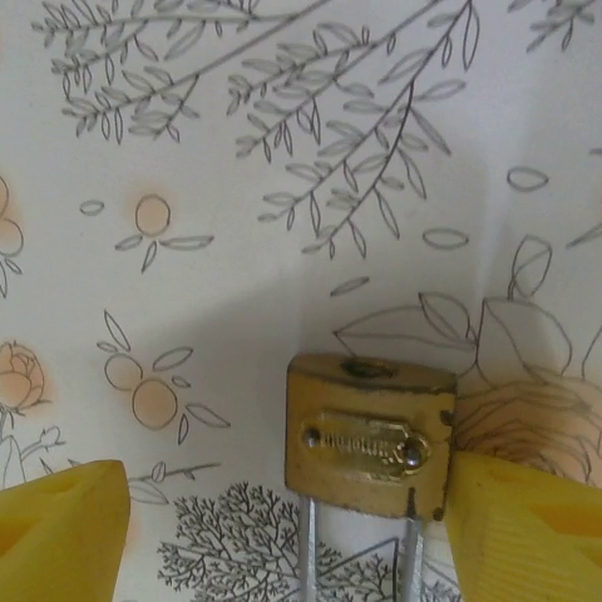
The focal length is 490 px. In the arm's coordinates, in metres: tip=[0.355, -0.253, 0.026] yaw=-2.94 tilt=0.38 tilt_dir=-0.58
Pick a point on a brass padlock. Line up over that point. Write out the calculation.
Brass padlock: pixel (370, 433)
Where the gripper would land: (280, 480)
Gap right in the image ≈ 0.017 m
Gap up in the image ≈ 0.014 m
Image right, in the arm's axes = (cos(yaw), sin(yaw)) = (cos(-2.94), sin(-2.94)) = (-0.980, -0.200)
Image up, in the arm's axes = (-sin(yaw), cos(yaw)) = (0.200, -0.980)
Move = gap right · image right + gap up · image up = 0.017 · (-0.980, -0.200) + 0.014 · (0.200, -0.980) = (-0.014, -0.017) m
Goal = tip + move = (0.355, -0.253) + (-0.014, -0.017) = (0.341, -0.270) m
Distance to move = √((-0.014)² + (-0.017)²) = 0.022 m
Already lined up (within 0.02 m)? 0.022 ≥ 0.02, so no
